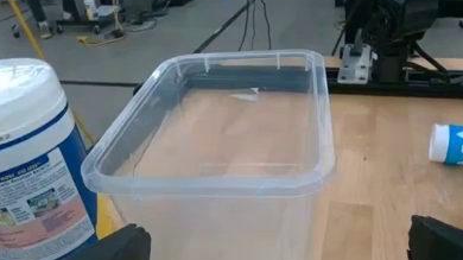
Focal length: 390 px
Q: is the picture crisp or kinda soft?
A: a bit soft and low-res
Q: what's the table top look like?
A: it's a light brown, wood-look surface.
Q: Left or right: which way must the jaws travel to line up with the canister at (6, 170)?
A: Left
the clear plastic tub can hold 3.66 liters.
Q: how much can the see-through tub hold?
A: it can hold 3.66 liters.
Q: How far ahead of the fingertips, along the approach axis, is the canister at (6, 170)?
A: 155 millimetres
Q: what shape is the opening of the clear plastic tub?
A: a rectangle with rounded corners
